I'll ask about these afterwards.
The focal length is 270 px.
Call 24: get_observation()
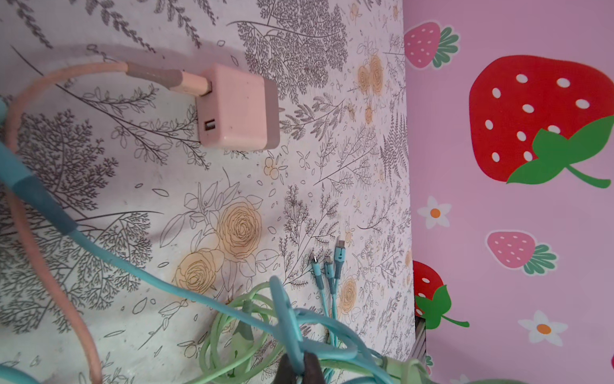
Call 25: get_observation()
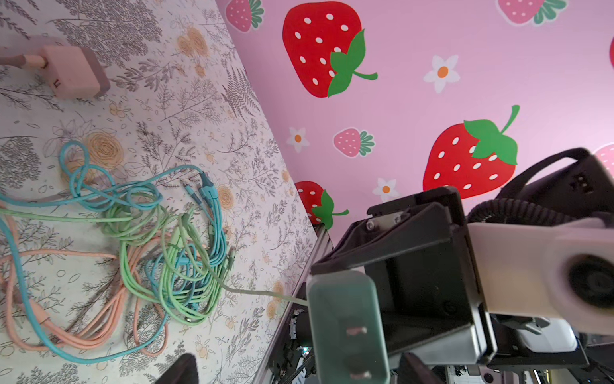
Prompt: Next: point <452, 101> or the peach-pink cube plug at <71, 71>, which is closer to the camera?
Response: peach-pink cube plug at <71, 71>

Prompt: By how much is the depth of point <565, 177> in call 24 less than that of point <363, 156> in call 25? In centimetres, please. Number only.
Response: 24.8

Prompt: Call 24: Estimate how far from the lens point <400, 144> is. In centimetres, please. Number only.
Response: 43.2

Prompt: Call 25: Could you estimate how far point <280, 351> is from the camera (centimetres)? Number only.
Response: 45.8

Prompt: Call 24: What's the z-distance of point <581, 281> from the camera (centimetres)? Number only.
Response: 40.4

